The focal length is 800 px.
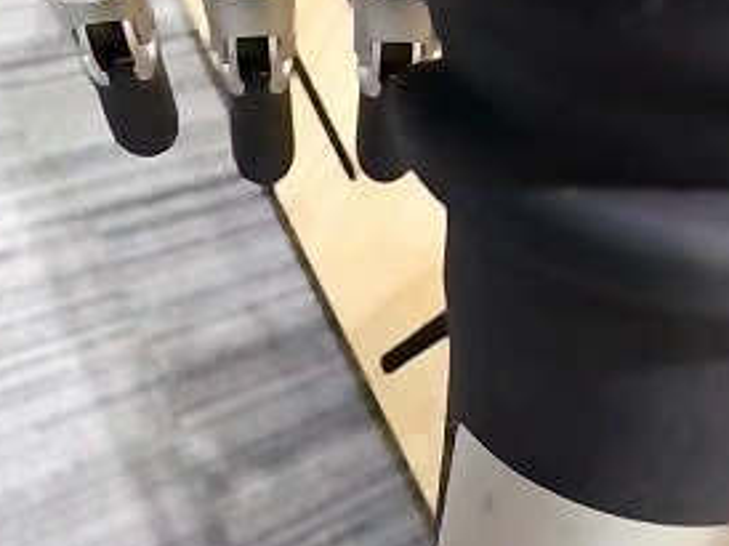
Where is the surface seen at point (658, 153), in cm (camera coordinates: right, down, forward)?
(2.0, -0.8, 5.7)

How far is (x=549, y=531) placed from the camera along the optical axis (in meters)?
0.07

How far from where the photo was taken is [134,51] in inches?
5.83

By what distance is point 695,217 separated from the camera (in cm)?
5.8

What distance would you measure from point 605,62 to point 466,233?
0.054 ft

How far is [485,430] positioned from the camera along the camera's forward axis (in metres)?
0.07

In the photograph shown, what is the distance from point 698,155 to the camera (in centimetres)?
5.7

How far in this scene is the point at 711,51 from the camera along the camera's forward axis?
0.176 ft

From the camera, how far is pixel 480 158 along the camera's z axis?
0.06 m

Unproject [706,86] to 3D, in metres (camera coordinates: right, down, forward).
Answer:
(0.022, -0.012, 0.055)

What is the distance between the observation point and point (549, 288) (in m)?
0.06

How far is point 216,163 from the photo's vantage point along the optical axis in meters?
0.70

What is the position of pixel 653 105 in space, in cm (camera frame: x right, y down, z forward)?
(1.9, -1.1, 5.6)

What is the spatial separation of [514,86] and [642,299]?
18 mm
